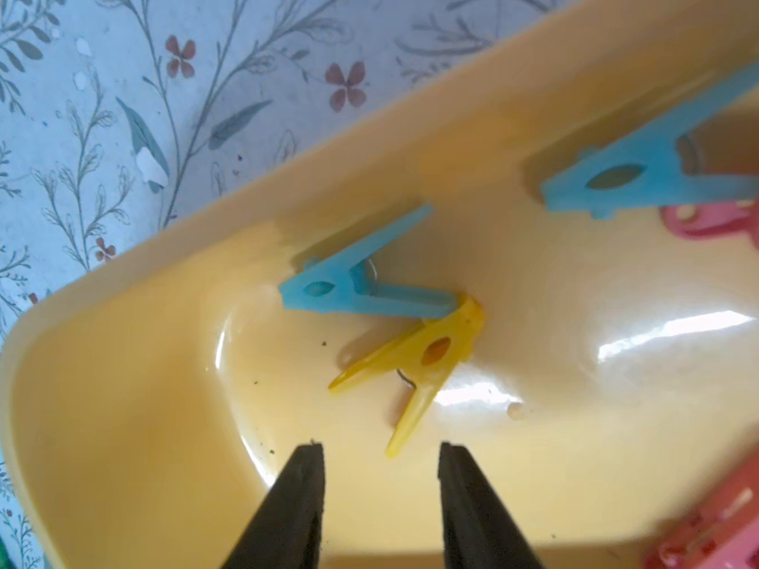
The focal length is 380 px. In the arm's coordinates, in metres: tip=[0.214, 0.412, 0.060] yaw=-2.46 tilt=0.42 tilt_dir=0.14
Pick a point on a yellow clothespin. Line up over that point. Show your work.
Yellow clothespin: pixel (436, 352)
Where the gripper would land: (419, 389)
Error right in the image ≈ 0.005 m
Error up in the image ≈ 0.016 m
Image right, in the arm's axes = (cos(yaw), sin(yaw)) = (cos(-2.46), sin(-2.46)) = (-0.777, -0.630)
Image up, in the arm's axes = (-sin(yaw), cos(yaw)) = (0.630, -0.777)
Move = error right · image right + error up · image up = 0.005 · (-0.777, -0.630) + 0.016 · (0.630, -0.777) = (0.006, -0.016) m
Goal = tip + move = (0.214, 0.412) + (0.006, -0.016) = (0.220, 0.396) m
Distance to move = √(0.006² + (-0.016)²) = 0.017 m
Lined up already (within 0.02 m)? 0.017 < 0.02, so yes
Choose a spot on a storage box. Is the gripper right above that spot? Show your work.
Storage box: pixel (104, 392)
Where the gripper would land: (419, 389)
Error right in the image ≈ -0.091 m
Error up in the image ≈ 0.004 m
Image right, in the arm's axes = (cos(yaw), sin(yaw)) = (cos(-2.46), sin(-2.46)) = (-0.777, -0.630)
Image up, in the arm's axes = (-sin(yaw), cos(yaw)) = (0.630, -0.777)
Move = error right · image right + error up · image up = -0.091 · (-0.777, -0.630) + 0.004 · (0.630, -0.777) = (0.073, 0.054) m
Goal = tip + move = (0.214, 0.412) + (0.073, 0.054) = (0.287, 0.466) m
Distance to move = √(0.073² + 0.054²) = 0.091 m
Lined up (within 0.02 m)? 0.091 ≥ 0.02, so no
